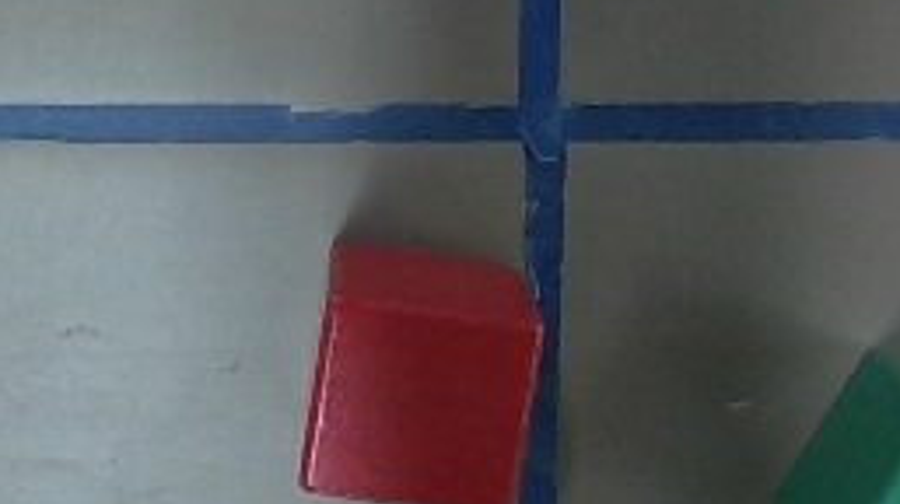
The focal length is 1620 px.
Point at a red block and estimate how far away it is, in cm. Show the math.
Pixel: (428, 351)
Edge pixels: (407, 503), (444, 257)
Size in pixels = sqrt((444 - 407)**2 + (503 - 257)**2) = 249 px
Actual size ~ 6.0 cm
Depth = focal length * actual size / size in pixels = 1620 * 6.0 / 249 = 39.0 cm
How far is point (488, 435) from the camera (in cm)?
37.2
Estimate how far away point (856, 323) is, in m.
0.41
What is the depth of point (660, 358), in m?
0.41
